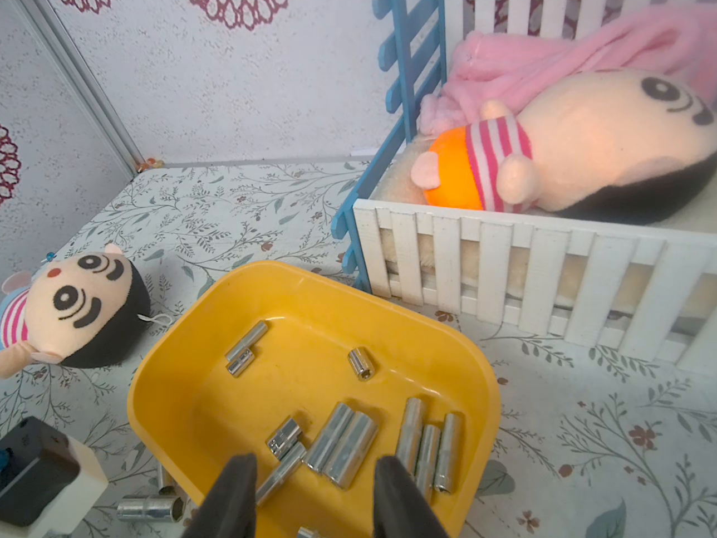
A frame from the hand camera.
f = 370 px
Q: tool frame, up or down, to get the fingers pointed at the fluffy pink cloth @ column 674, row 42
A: up
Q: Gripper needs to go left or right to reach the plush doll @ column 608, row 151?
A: right
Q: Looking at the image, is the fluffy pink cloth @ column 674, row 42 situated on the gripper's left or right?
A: right
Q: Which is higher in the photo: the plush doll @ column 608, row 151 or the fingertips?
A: the plush doll @ column 608, row 151
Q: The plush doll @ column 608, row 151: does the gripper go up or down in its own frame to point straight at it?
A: up
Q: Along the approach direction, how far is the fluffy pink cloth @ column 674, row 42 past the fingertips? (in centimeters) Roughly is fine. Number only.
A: 23
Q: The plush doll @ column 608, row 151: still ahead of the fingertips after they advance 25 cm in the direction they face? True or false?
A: false
